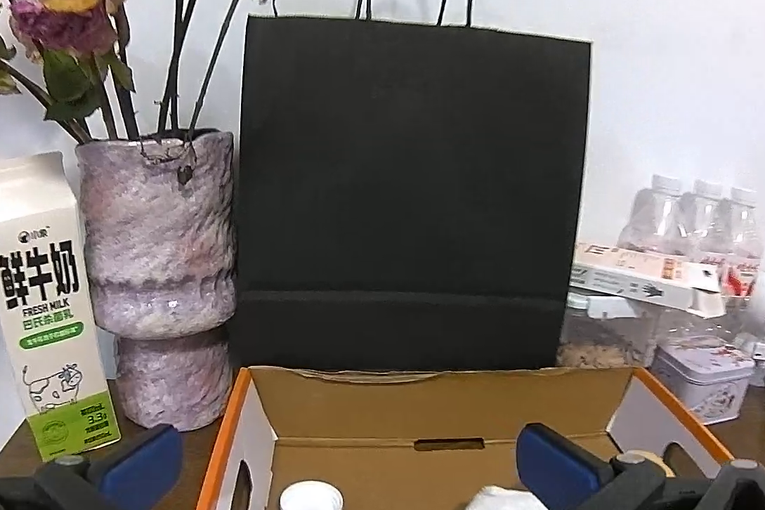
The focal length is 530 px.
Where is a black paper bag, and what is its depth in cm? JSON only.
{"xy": [413, 161], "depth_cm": 35.0}
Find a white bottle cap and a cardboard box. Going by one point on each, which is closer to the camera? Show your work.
White bottle cap: pixel (311, 507), depth ≈ 31.6 cm
Cardboard box: pixel (409, 444), depth ≈ 40.4 cm
Depths: 31.6 < 40.4
Answer: white bottle cap
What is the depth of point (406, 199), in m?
0.358
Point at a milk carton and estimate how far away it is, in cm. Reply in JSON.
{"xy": [30, 216], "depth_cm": 30.2}
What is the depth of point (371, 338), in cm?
38.8
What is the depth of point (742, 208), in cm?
45.6
